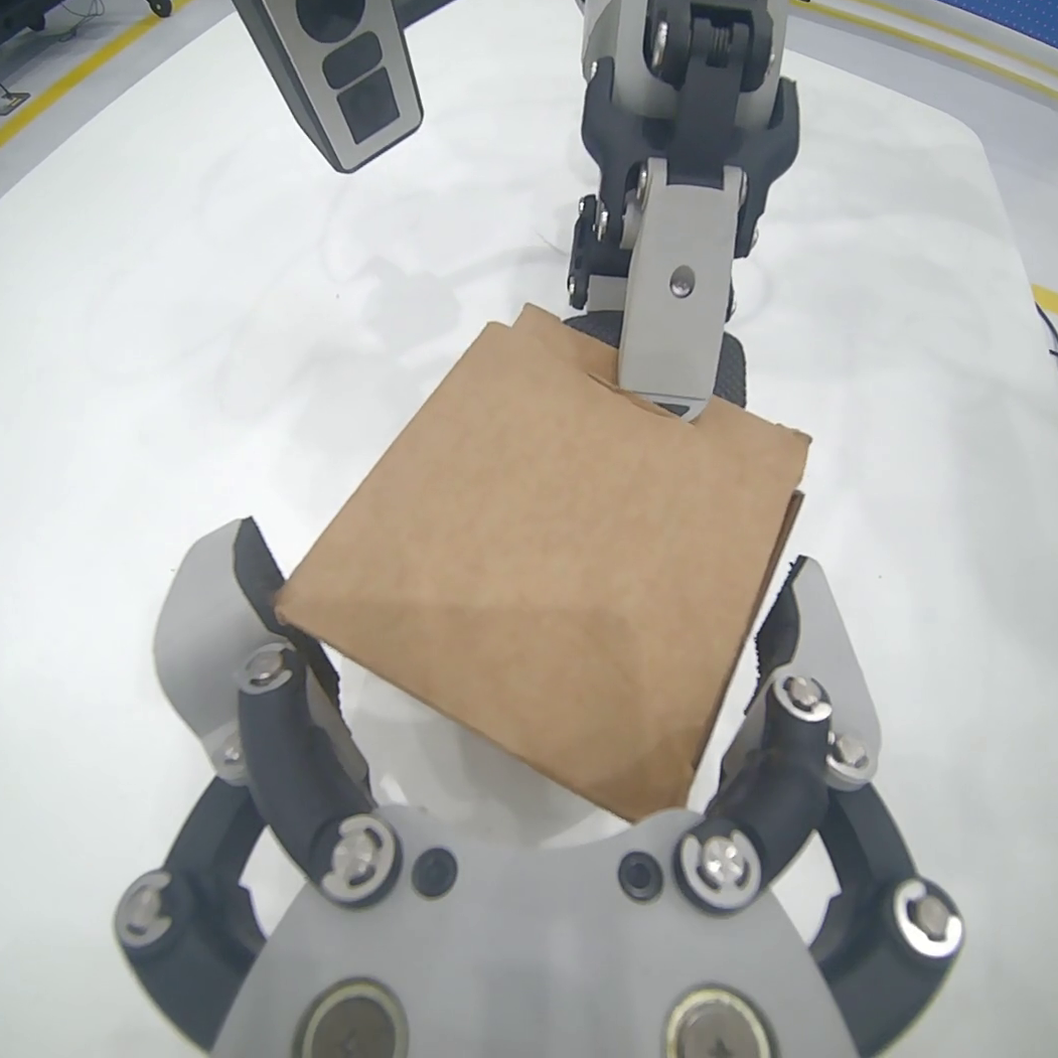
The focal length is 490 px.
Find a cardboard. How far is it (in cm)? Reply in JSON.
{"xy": [556, 561], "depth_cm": 9.9}
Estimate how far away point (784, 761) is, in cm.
7.2
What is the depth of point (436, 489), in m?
0.103
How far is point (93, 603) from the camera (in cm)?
16.0
